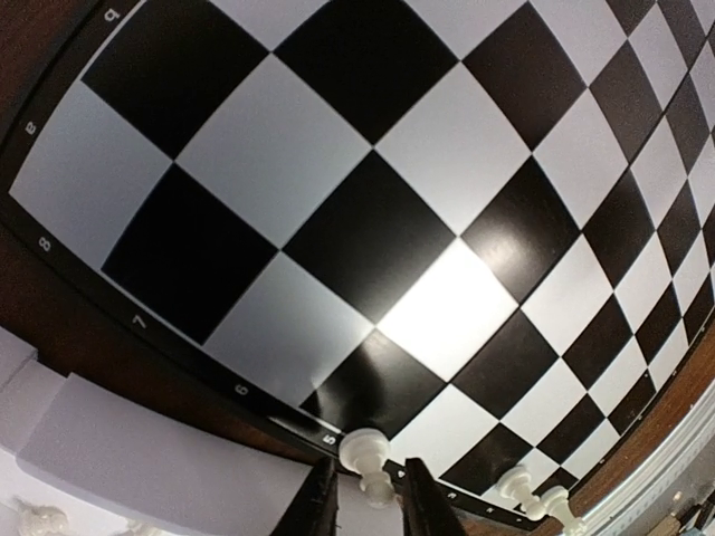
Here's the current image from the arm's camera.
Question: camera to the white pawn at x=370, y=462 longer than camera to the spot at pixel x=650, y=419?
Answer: no

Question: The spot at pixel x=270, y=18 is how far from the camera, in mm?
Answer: 66

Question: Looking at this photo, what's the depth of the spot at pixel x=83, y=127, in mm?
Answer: 63

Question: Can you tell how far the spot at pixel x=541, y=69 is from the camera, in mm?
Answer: 85

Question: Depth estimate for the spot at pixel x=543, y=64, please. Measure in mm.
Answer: 84

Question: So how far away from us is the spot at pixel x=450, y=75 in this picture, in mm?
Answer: 80

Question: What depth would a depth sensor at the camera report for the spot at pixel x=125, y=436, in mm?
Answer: 85

